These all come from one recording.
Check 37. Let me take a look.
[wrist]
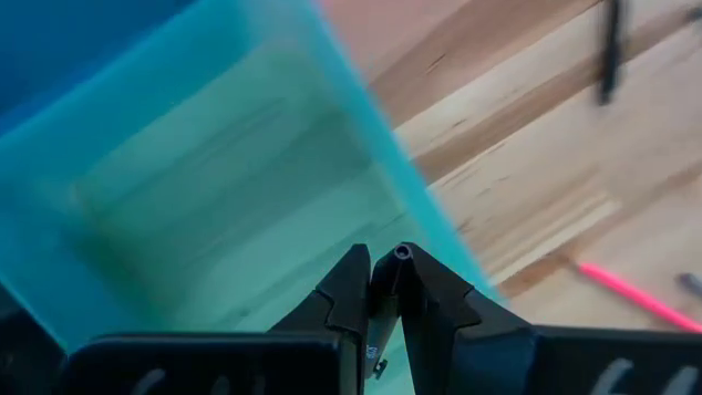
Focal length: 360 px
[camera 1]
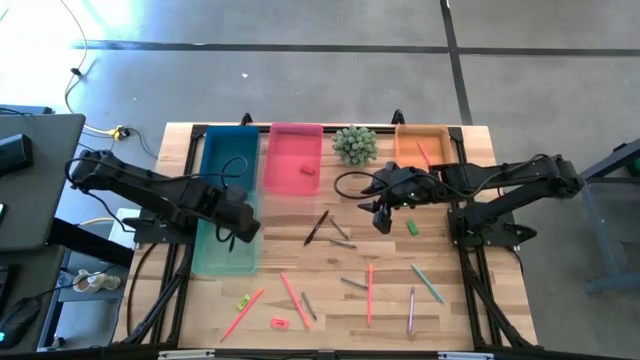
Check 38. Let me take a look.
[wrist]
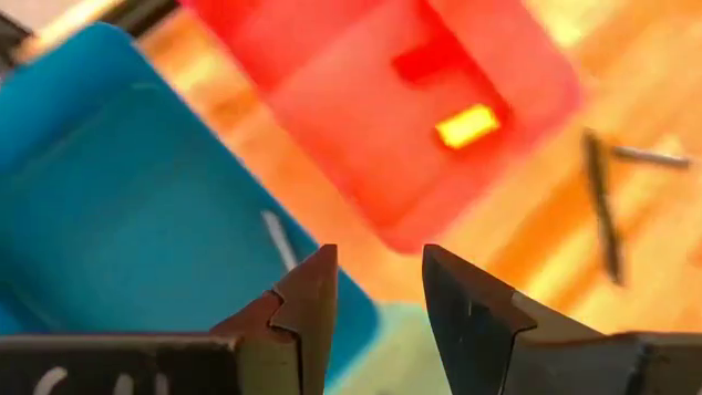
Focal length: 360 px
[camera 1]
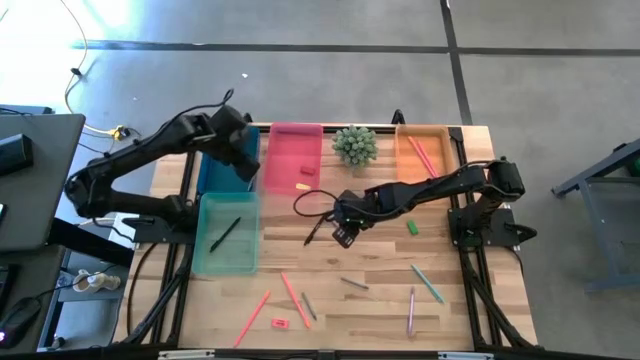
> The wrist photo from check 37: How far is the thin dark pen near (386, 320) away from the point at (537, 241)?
about 19.2 cm
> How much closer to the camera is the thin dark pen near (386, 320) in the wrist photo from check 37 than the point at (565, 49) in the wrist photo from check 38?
22.8 cm
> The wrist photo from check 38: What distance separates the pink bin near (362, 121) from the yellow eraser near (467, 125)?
about 8.9 cm
